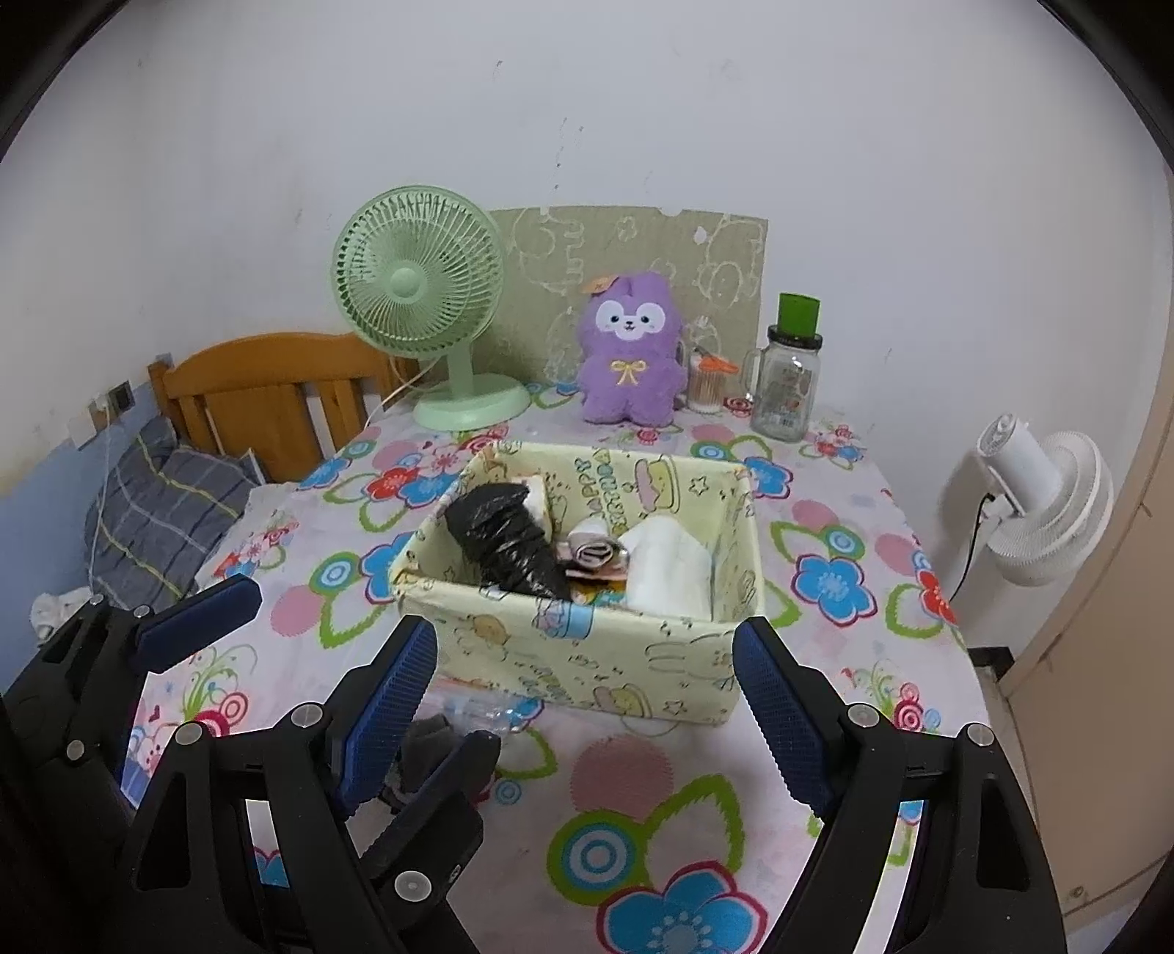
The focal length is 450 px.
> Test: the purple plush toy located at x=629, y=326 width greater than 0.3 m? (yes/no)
no
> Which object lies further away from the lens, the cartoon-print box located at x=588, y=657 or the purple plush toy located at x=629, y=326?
That would be the purple plush toy.
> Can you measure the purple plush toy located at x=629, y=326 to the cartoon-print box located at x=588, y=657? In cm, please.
I'd say 45.4 cm.
